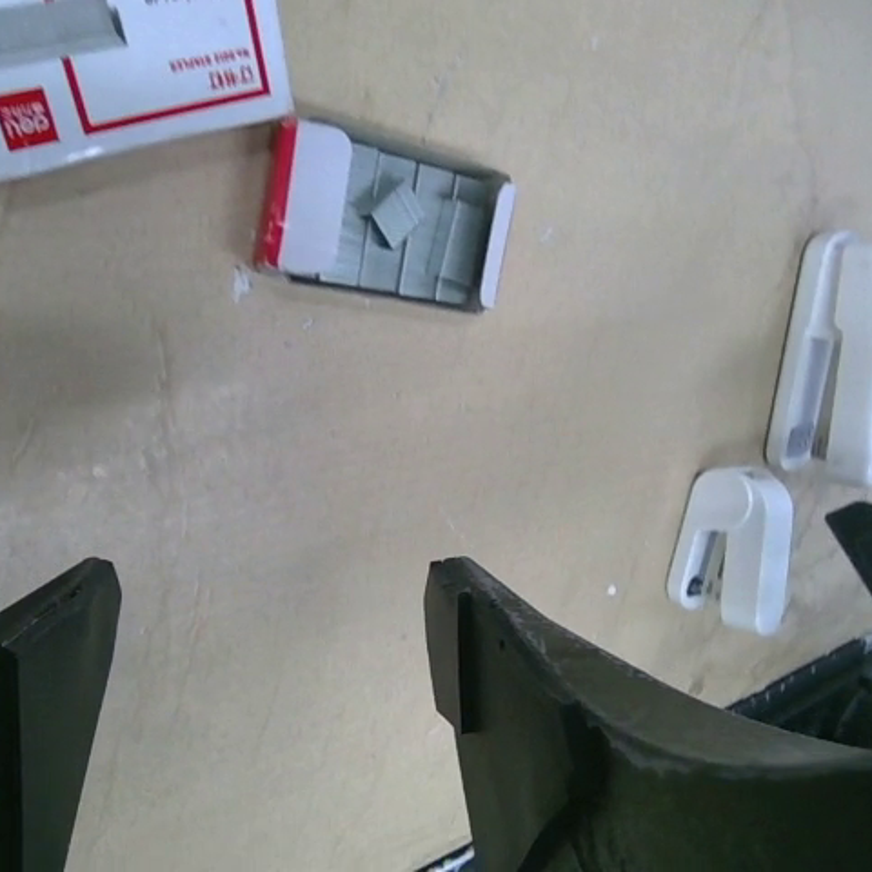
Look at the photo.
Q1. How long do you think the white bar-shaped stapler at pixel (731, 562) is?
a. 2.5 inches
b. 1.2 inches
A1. a

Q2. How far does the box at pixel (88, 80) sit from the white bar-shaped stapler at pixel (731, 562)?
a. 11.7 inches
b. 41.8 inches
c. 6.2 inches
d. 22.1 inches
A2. a

